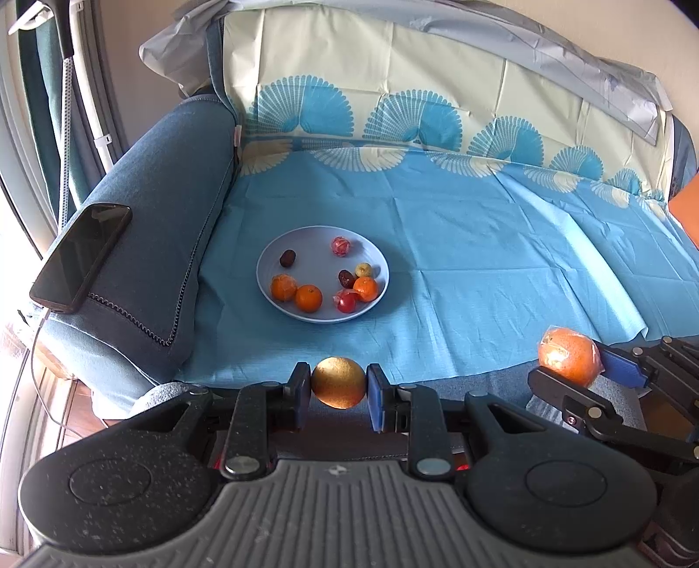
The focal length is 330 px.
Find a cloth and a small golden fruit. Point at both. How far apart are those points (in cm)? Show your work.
Cloth: at (481, 262), depth ~ 54.9 cm
Small golden fruit: at (339, 382), depth ~ 12.8 cm
Offset across the image ~ 27.0 cm
Depth offset = 54.9 - 12.8 = 42.1 cm
Straight-line distance = sqrt(offset across the image**2 + depth offset**2) = sqrt(27.0**2 + 42.1**2) = 50.0 cm
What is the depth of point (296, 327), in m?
0.431
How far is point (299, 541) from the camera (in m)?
0.041
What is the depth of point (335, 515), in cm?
4.7
